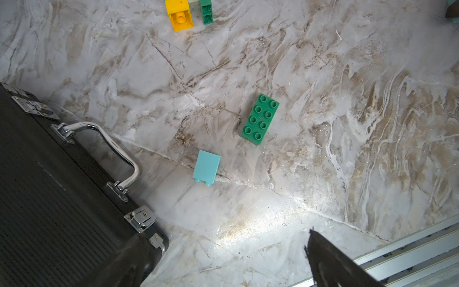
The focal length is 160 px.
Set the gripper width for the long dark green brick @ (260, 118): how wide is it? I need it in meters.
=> 0.03 m.
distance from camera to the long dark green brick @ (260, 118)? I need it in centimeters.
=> 23 cm.
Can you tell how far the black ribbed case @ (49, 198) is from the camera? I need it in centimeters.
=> 18 cm.
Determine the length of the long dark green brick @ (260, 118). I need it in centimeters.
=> 7 cm.
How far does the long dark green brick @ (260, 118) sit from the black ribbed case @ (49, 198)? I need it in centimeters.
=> 26 cm.
